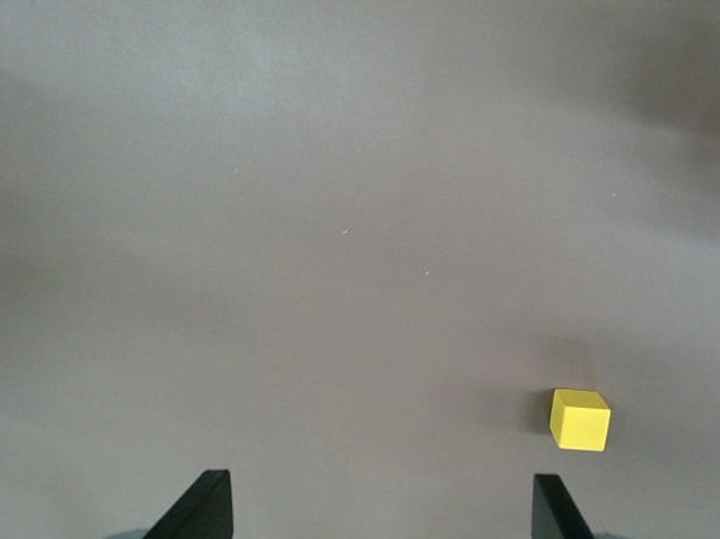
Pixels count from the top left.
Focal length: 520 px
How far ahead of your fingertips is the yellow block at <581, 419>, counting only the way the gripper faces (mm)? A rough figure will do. Approx. 370 millimeters.
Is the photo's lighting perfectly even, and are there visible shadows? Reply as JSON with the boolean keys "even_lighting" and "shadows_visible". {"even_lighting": false, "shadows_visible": true}
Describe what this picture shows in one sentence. A small yellow cube sits on a plain grey surface, with two dark gripper fingers at the bottom edge of the view.
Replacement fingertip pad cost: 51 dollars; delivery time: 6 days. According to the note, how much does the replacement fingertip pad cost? 51 dollars
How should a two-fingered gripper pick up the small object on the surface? Grip it gently by two opposite sides.
